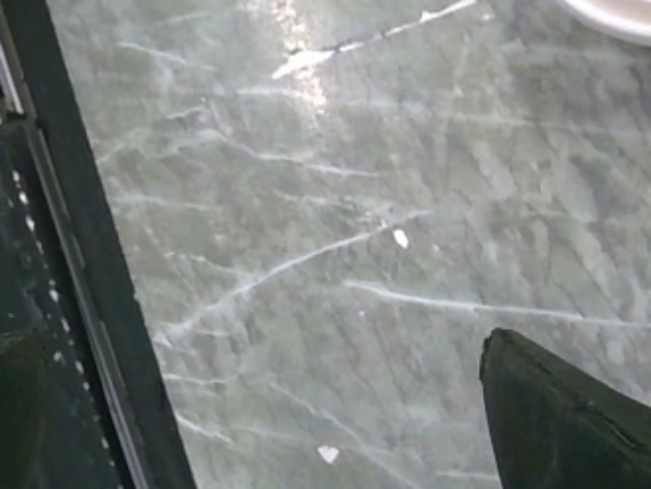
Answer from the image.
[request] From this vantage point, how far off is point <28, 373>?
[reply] 13.6 centimetres
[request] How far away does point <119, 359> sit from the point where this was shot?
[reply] 38.5 centimetres
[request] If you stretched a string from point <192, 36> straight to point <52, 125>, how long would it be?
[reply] 8.8 centimetres
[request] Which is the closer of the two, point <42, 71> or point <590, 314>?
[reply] point <590, 314>
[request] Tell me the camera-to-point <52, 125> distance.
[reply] 37.9 centimetres
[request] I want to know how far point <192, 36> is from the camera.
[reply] 34.9 centimetres
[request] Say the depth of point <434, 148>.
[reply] 32.6 centimetres
